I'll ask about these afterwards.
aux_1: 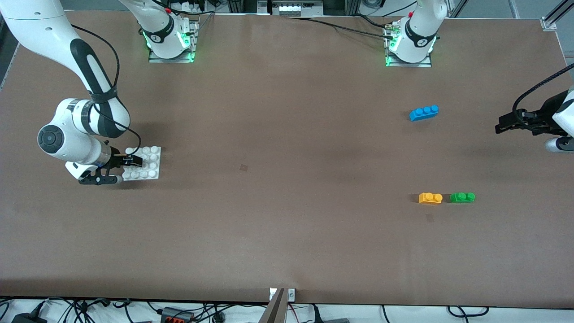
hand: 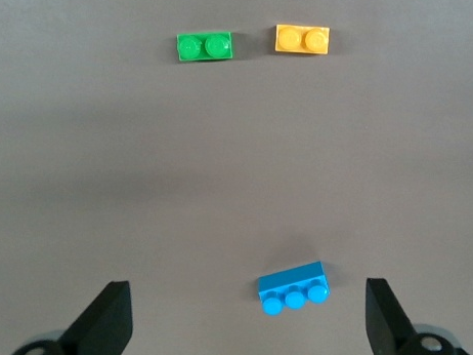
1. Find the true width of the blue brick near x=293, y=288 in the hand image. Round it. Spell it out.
Five centimetres.
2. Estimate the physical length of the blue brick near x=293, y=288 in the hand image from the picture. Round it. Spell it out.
Ten centimetres.
